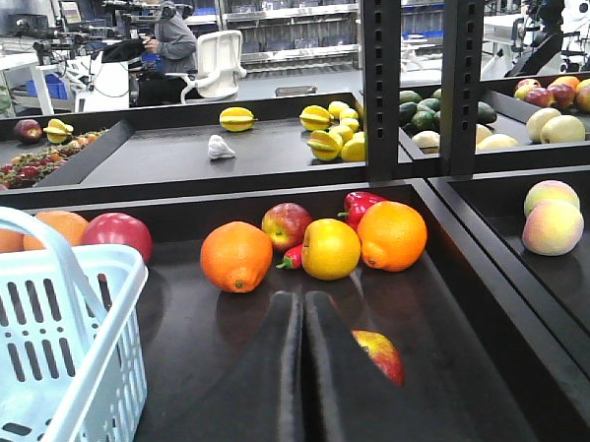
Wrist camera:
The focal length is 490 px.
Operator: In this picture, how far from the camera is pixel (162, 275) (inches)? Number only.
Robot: 29
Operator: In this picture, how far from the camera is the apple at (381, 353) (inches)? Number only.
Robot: 17
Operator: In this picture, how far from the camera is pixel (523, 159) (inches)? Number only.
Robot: 36
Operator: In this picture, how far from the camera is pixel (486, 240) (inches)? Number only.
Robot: 24
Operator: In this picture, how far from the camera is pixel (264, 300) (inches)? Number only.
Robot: 26
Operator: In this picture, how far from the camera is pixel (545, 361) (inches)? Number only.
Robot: 16
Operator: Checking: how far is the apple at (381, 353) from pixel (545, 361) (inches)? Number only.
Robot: 5
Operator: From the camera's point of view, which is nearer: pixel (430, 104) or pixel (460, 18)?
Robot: pixel (460, 18)
